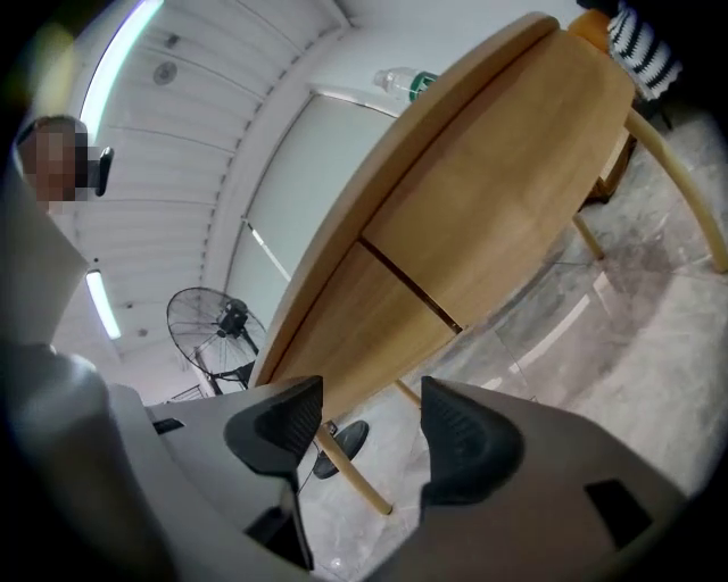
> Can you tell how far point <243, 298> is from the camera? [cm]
244.1 cm
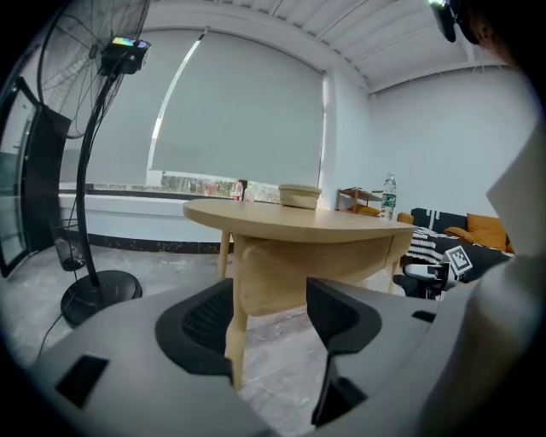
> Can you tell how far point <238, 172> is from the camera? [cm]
122.4 cm
